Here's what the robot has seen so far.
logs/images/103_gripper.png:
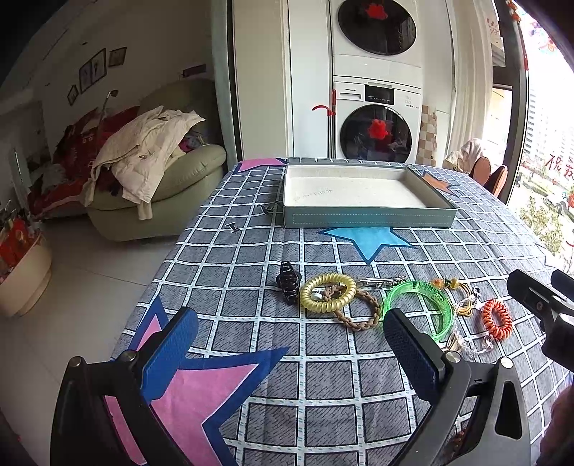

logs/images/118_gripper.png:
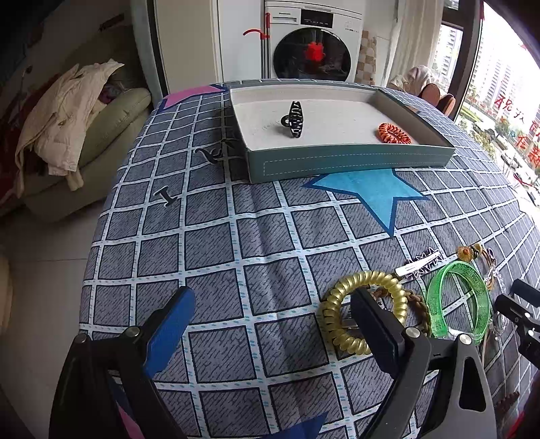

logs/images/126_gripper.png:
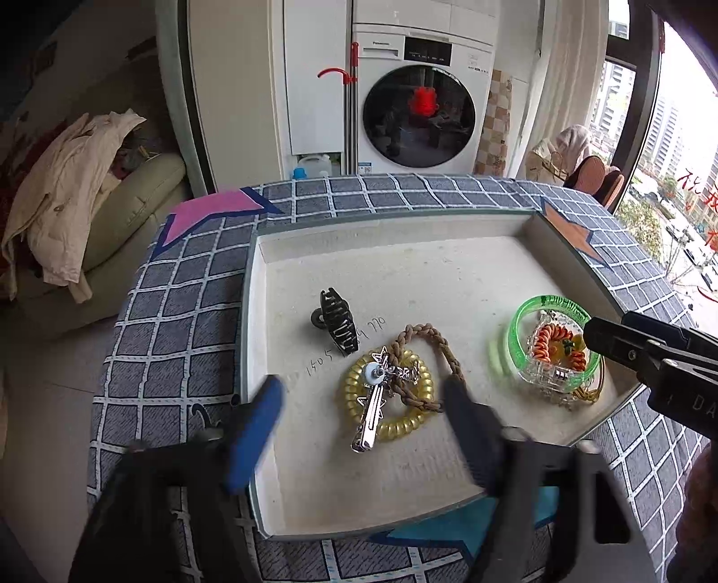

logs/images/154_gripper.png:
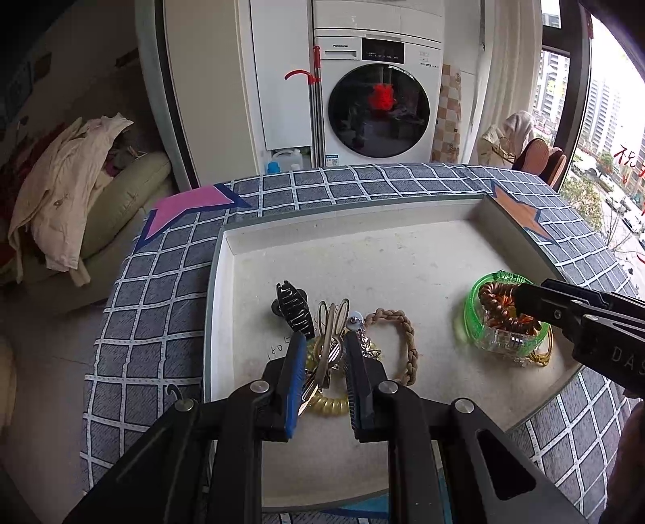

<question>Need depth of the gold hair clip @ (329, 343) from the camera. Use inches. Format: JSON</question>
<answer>{"answer_in": 5.5}</answer>
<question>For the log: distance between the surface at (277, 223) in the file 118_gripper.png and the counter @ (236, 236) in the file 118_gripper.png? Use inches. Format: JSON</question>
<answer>{"answer_in": 1.3}</answer>
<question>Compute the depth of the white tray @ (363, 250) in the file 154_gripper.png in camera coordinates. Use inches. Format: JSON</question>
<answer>{"answer_in": 8.7}</answer>
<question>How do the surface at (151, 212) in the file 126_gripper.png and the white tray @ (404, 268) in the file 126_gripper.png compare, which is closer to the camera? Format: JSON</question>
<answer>{"answer": "white tray @ (404, 268) in the file 126_gripper.png"}</answer>
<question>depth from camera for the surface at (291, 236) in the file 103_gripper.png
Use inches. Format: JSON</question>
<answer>{"answer_in": 11.9}</answer>
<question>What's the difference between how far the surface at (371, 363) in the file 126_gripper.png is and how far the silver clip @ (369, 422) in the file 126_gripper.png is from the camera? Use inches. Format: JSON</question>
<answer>{"answer_in": 0.9}</answer>
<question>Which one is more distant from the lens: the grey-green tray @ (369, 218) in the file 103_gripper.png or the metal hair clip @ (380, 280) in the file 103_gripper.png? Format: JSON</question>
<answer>{"answer": "grey-green tray"}</answer>
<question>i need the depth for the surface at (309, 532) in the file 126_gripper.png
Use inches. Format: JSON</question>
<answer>{"answer_in": 3.4}</answer>
